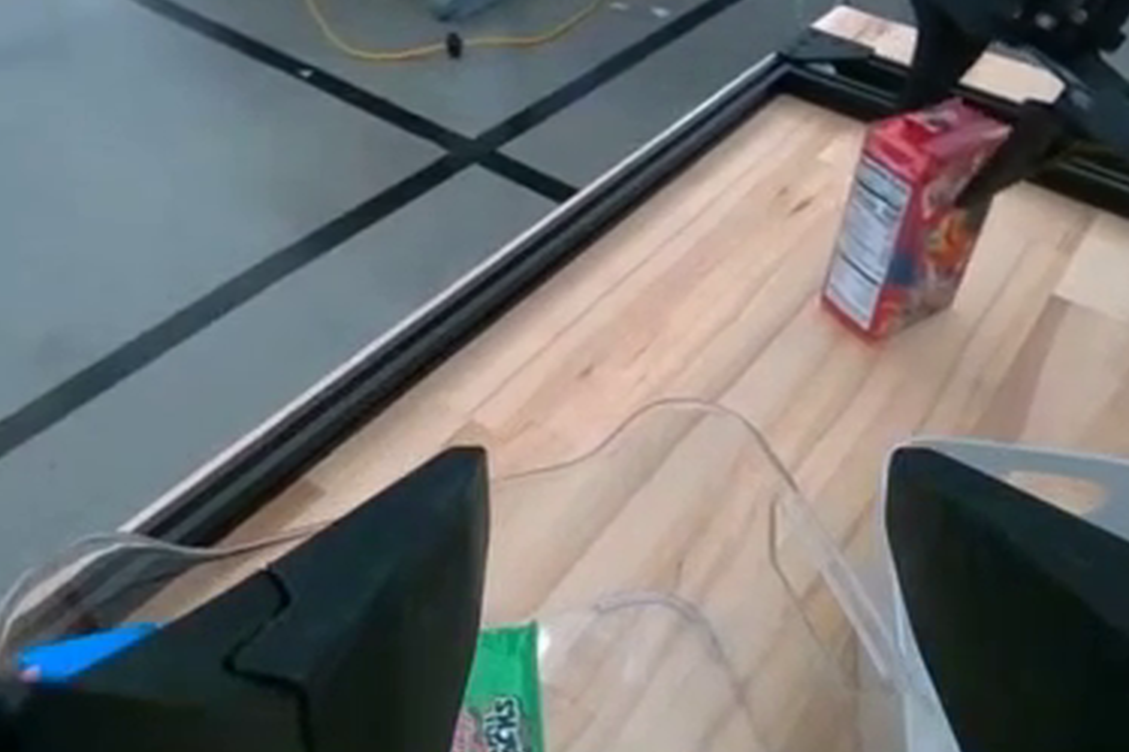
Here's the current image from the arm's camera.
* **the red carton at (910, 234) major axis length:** 0.129 meters
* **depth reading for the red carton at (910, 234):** 0.498 meters
